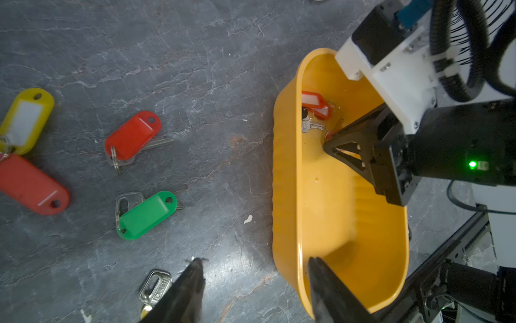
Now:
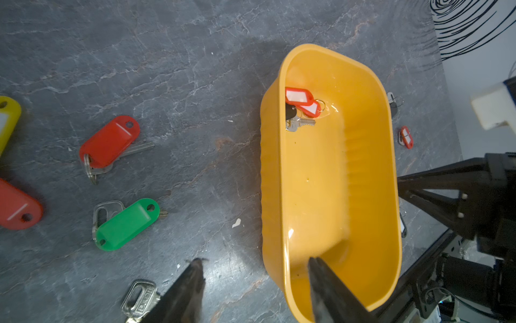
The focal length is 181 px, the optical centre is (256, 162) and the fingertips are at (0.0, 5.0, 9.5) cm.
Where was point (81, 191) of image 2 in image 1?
[104, 182]
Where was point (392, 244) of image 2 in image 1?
[399, 246]
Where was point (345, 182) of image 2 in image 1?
[352, 184]
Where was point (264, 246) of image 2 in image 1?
[275, 243]
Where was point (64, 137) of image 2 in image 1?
[91, 129]
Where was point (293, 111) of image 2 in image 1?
[305, 113]
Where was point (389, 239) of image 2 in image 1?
[395, 241]
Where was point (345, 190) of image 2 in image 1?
[352, 192]
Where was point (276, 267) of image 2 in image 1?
[288, 263]
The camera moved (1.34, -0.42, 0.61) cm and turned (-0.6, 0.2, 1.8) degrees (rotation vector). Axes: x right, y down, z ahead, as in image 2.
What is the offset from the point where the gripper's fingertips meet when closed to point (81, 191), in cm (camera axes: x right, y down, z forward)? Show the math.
In image 1: (104, 182)
Lens distortion: small
With the camera's turn undone = (104, 182) rotated by (0.6, -0.2, -1.8) degrees = (104, 185)
Disparity in x = 104 - 81 = 23 px
Pixels from centre = 104 - 256 = -152 px
Depth = (focal length * move right - pixels from centre * move ahead) / disparity = (181 * 1.34 - (-152) * 0.61) / 23 = (242.54 - (-92.72)) / 23 = 335.26 / 23 = 14.6 cm
Right of the camera ≈ -14.2 cm
Down from the camera ≈ 2.2 cm
From the fingertips = (right, down, depth) - fingertips = (-14.2, 2.2, 14.6) - (0.0, 5.0, 9.5) = (-14.2, -2.8, 5.1) cm
Would closing now pinch that exact spot? no
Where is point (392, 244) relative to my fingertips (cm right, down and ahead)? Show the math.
In image 1: (399, 246)
Lens distortion: small
With the camera's turn undone = (399, 246) rotated by (0.6, -0.2, -1.8) degrees = (400, 239)
Disparity in x = 400 - 392 = 8 px, too small to triangulate
Depth by eye ≈ 21.1 cm
Right of the camera ≈ 16.0 cm
Down from the camera ≈ 8.9 cm
From the fingertips = (right, down, depth) - fingertips = (16.0, 8.9, 21.1) - (0.0, 5.0, 9.5) = (16.0, 3.9, 11.6) cm
Would closing now pinch that exact spot? no
